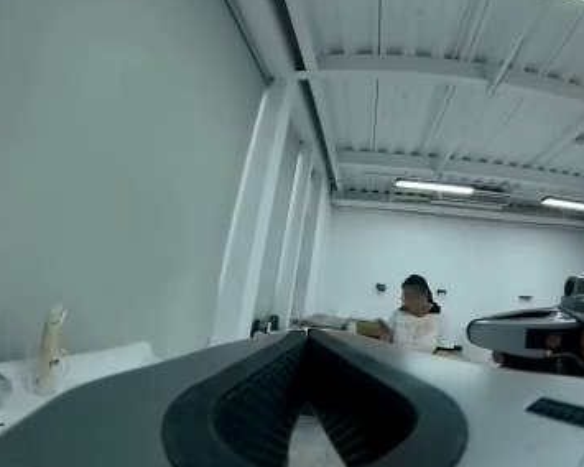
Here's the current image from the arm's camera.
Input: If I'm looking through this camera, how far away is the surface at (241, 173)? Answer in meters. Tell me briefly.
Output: It's 1.66 meters away.
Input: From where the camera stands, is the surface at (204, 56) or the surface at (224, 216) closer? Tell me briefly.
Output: Looks like the surface at (204, 56).
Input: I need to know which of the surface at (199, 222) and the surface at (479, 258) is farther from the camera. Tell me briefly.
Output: That's the surface at (479, 258).
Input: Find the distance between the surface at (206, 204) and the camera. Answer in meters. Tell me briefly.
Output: The surface at (206, 204) sits about 1.34 meters away.
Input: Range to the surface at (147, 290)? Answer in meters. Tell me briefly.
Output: Its depth is about 0.99 meters.
